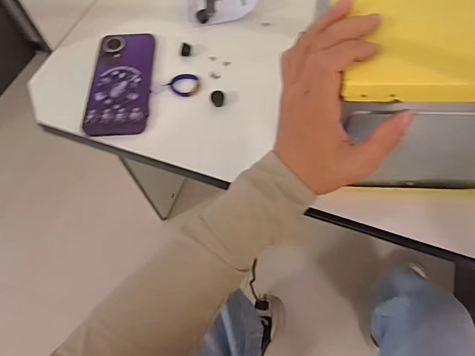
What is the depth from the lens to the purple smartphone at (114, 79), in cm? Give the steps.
Opposite edges: (123, 34), (113, 135)
Real size across the view: about 13.2 cm
Size in the image = sqrt((123 - 113)^2 + (135 - 34)^2) = 101 px
Focal length: about 380 px
Distance from the camera = focal length * real size / size in the image = 380 * 13.2 / 101 = 49.7 cm
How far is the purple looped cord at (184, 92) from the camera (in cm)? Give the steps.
Opposite edges: (167, 85), (200, 85)
Real size across the view: about 4.3 cm
Size in the image = 200 - 167 = 33 px
Distance from the camera = focal length * real size / size in the image = 380 * 4.3 / 33 = 49.5 cm
